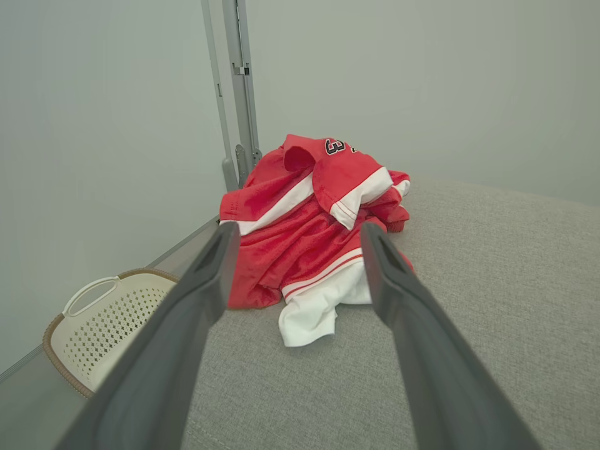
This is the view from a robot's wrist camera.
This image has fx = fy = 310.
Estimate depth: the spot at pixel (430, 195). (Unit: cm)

46.1 centimeters

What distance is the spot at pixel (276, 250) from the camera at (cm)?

29.0 centimeters

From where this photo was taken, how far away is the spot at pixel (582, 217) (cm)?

39.3 centimeters

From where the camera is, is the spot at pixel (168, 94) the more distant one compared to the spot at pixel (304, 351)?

yes

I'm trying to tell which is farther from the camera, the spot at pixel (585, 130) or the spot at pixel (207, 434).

the spot at pixel (585, 130)

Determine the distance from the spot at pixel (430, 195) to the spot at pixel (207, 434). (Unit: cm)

40.5 centimeters

